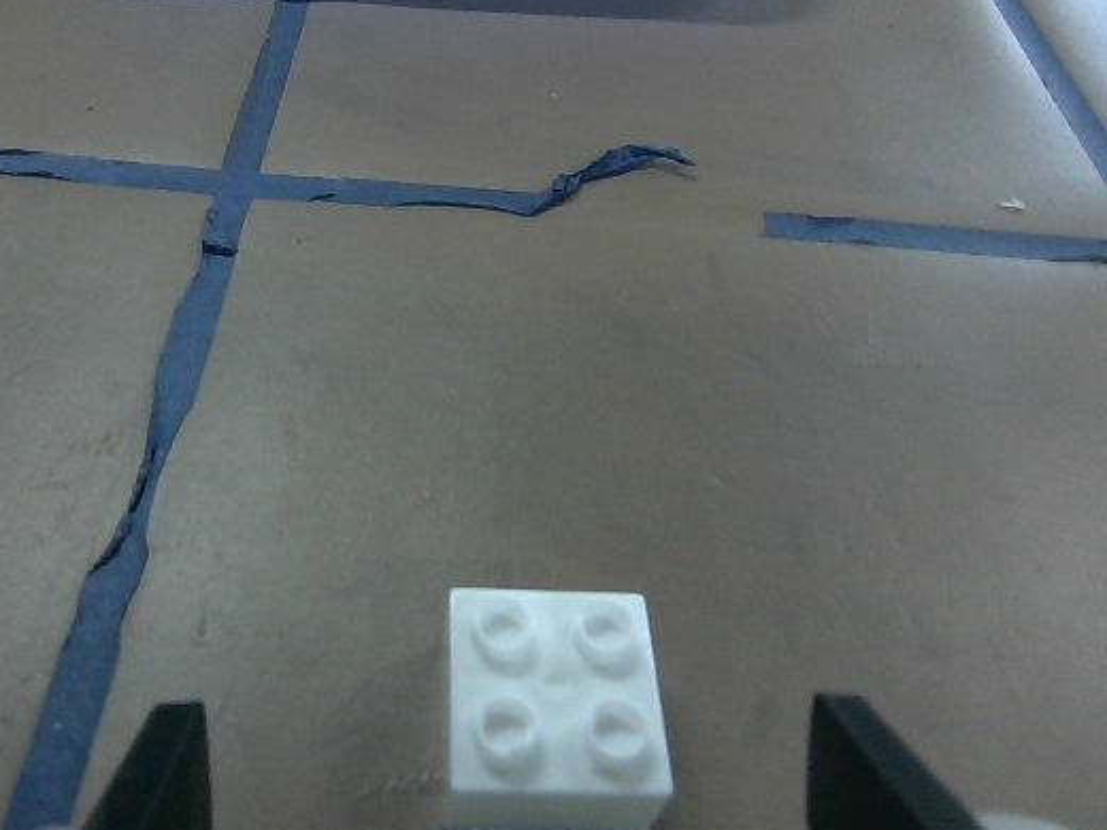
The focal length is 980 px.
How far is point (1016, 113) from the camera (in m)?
0.292
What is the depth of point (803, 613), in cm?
18.0
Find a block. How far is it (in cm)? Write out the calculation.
Location: (556, 707)
Opposite edges: (447, 710), (660, 715)
Apparent size = √((660 - 447)² + (715 - 710)²) = 213 px
Real size ≈ 3.1 cm
Depth = focal length · real size / apparent size = 980 · 3.1 / 213 = 14.3 cm
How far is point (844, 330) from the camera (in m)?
0.228
